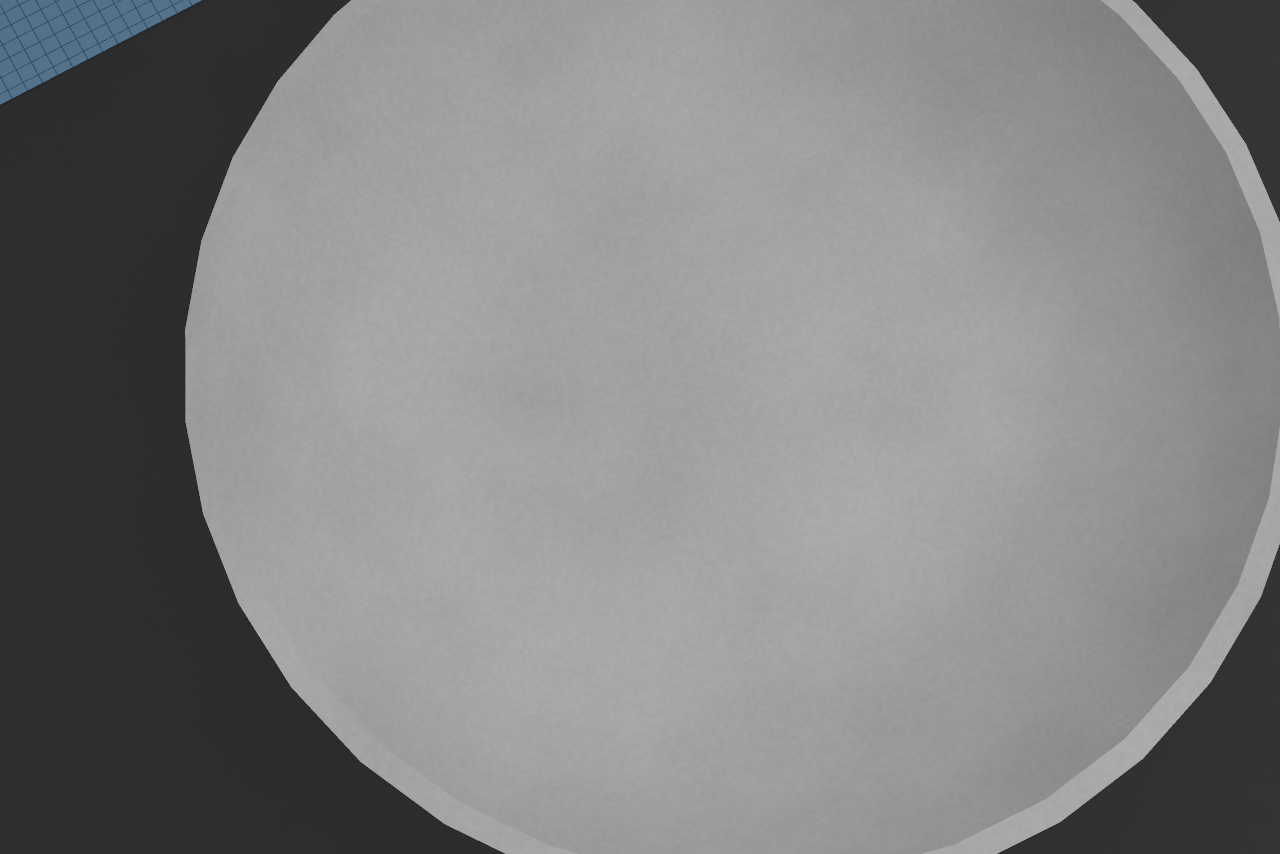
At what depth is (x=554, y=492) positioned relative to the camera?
0.700ft

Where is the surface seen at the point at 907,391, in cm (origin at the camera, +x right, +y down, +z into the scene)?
(3.8, -0.5, 21.6)

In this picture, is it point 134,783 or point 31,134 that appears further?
point 31,134

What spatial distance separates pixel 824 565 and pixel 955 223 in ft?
0.180

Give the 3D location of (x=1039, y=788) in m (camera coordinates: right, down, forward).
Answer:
(0.047, 0.043, 0.179)

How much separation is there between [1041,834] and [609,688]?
0.061 meters

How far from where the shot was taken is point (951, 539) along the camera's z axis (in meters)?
0.210

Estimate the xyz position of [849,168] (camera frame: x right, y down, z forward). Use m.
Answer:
(0.031, -0.039, 0.227)

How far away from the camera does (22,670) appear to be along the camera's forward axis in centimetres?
21.2

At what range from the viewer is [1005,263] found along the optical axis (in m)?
0.220

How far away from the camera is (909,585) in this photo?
0.208m

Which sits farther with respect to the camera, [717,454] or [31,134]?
[31,134]

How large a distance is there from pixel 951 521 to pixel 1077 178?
52mm

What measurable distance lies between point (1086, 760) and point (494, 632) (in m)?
0.077

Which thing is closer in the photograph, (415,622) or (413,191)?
(415,622)

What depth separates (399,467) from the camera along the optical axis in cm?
21.1

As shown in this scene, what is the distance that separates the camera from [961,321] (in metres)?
0.219

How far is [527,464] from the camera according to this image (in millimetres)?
215

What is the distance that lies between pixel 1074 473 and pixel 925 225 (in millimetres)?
43

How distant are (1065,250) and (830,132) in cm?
3.9

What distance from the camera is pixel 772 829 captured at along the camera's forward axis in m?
0.184
